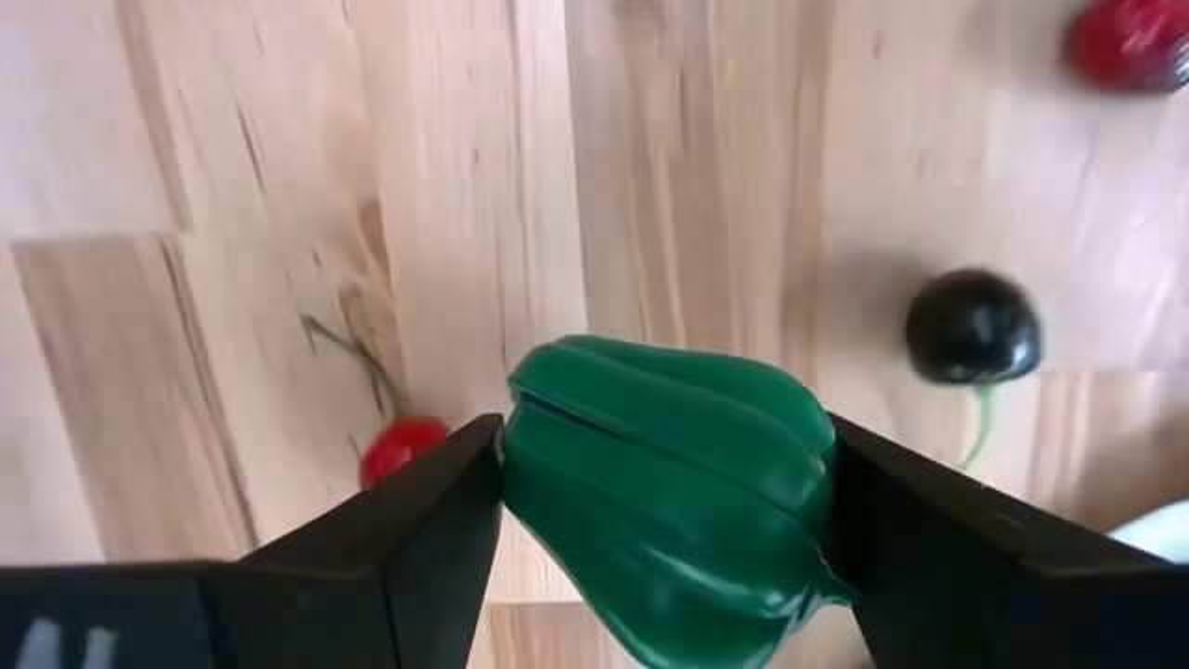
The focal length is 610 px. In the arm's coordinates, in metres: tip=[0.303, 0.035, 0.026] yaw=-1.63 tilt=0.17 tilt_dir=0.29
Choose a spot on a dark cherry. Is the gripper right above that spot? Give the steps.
Dark cherry: at (976, 342)
Spot straight below the gripper: (664, 438)
Offset right in the picture ≈ 0.062 m
Offset up in the picture ≈ 0.016 m
Picture right, in the arm's axes = (cos(yaw), sin(yaw)) = (cos(-1.63), sin(-1.63)) = (-0.059, -0.998)
Picture up, in the arm's axes = (-sin(yaw), cos(yaw)) = (0.998, -0.059)
Move = offset right × picture right + offset up × picture up = 0.062 × (-0.059, -0.998) + 0.016 × (0.998, -0.059) = (0.012, -0.063) m
New position = tip + move = (0.303, 0.035) + (0.012, -0.063) = (0.315, -0.028) m
Distance to move = √(0.012² + (-0.063)²) = 0.064 m
Lined up (within 0.02 m)? 0.064 ≥ 0.02, so no
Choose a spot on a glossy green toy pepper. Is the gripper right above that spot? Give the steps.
Glossy green toy pepper: at (671, 443)
Spot straight below the gripper: (664, 438)
Offset right in the picture ≈ 0.000 m
Offset up in the picture ≈ 0.009 m
Picture right, in the arm's axes = (cos(yaw), sin(yaw)) = (cos(-1.63), sin(-1.63)) = (-0.059, -0.998)
Picture up, in the arm's axes = (-sin(yaw), cos(yaw)) = (0.998, -0.059)
Move = offset right × picture right + offset up × picture up = 0.000 × (-0.059, -0.998) + 0.009 × (0.998, -0.059) = (0.009, -0.001) m
New position = tip + move = (0.303, 0.035) + (0.009, -0.001) = (0.312, 0.034) m
Distance to move = √(0.009² + (-0.001)²) = 0.009 m
Lined up (within 0.02 m)? 0.009 < 0.02, so yes
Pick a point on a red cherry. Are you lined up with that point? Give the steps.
Red cherry: at (415, 433)
Spot straight below the gripper: (664, 438)
Offset right in the picture ≈ -0.054 m
Offset up in the picture ≈ -0.008 m
Picture right, in the arm's axes = (cos(yaw), sin(yaw)) = (cos(-1.63), sin(-1.63)) = (-0.059, -0.998)
Picture up, in the arm's axes = (-sin(yaw), cos(yaw)) = (0.998, -0.059)
Move = offset right × picture right + offset up × picture up = -0.054 × (-0.059, -0.998) + (-0.008) × (0.998, -0.059) = (-0.005, 0.054) m
New position = tip + move = (0.303, 0.035) + (-0.005, 0.054) = (0.298, 0.089) m
Distance to move = √((-0.005)² + 0.054²) = 0.054 m
Lined up (within 0.02 m)? 0.054 ≥ 0.02, so no
